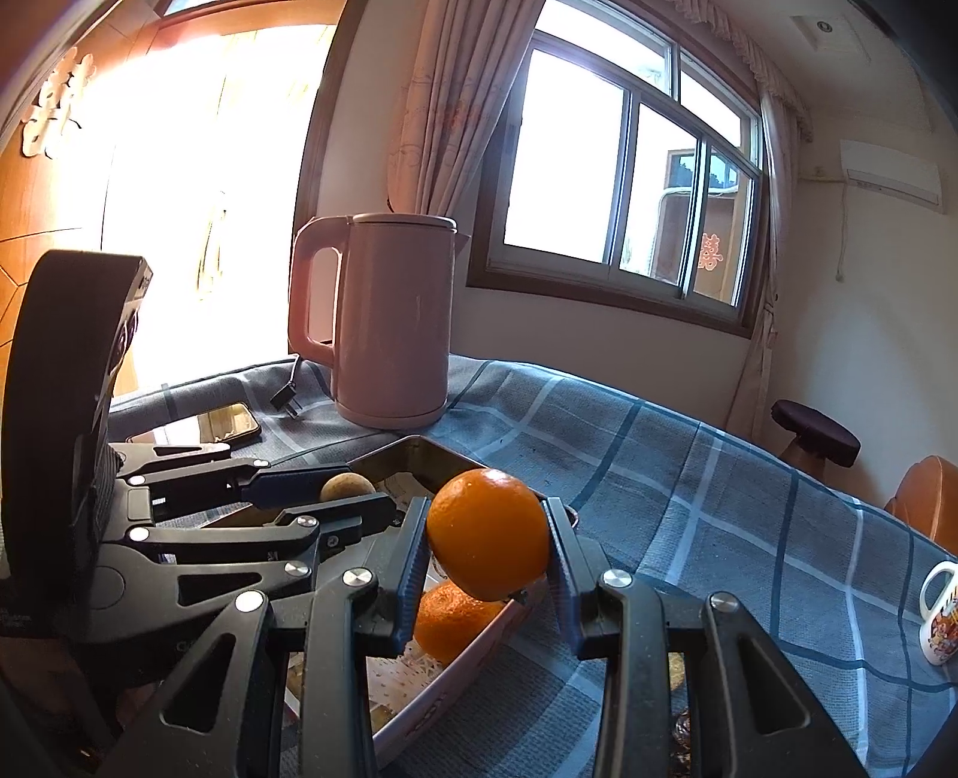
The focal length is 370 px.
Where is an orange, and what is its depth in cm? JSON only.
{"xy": [487, 528], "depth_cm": 9.3}
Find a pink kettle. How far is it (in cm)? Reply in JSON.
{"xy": [387, 355], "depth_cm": 37.5}
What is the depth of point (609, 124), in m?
1.099
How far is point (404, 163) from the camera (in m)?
0.821
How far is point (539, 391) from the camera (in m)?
0.433
